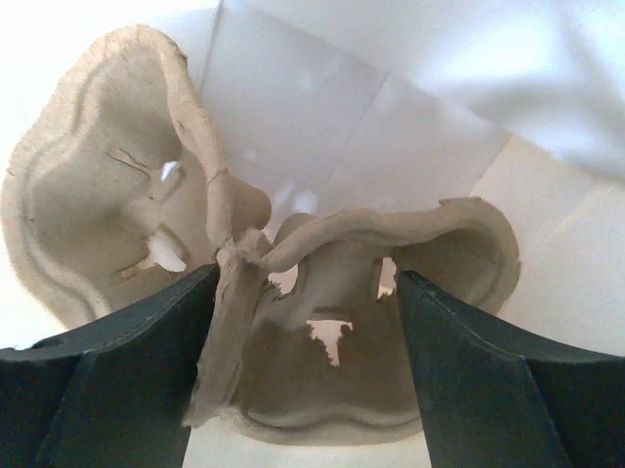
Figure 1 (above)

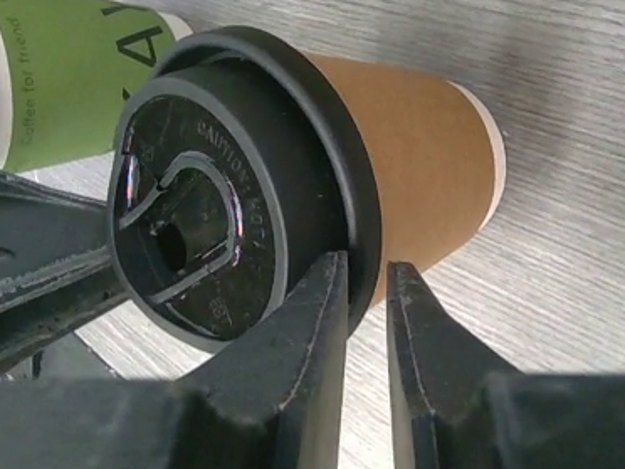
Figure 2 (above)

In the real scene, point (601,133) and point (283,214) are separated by 10.9 centimetres, point to point.
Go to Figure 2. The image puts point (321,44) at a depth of 26.3 centimetres.
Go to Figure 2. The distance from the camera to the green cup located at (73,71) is 26.5 centimetres.
